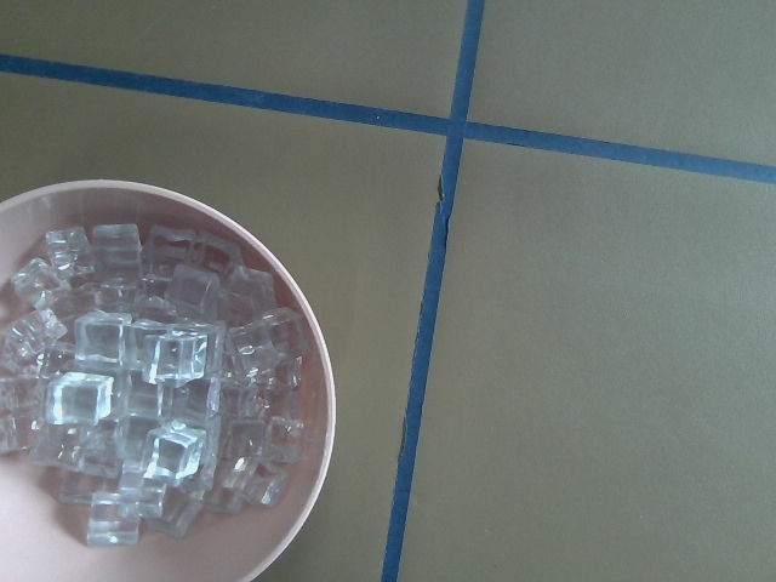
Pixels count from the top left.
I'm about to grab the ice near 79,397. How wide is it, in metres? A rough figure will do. 0.04
